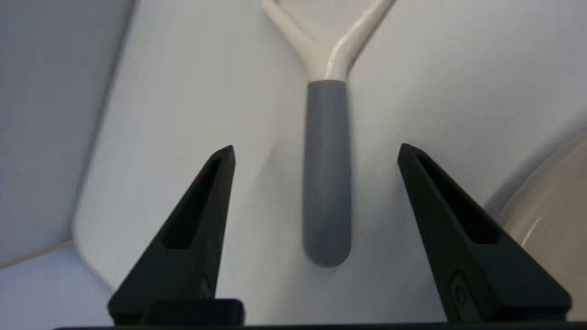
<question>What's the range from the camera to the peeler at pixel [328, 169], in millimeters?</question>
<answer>approximately 136 mm</answer>
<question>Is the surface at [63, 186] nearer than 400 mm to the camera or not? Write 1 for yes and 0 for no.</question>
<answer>1</answer>
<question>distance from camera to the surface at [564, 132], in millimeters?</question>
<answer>approximately 111 mm</answer>
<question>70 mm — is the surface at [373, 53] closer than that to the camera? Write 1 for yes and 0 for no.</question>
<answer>0</answer>
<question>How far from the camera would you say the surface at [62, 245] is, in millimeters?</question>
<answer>approximately 235 mm</answer>
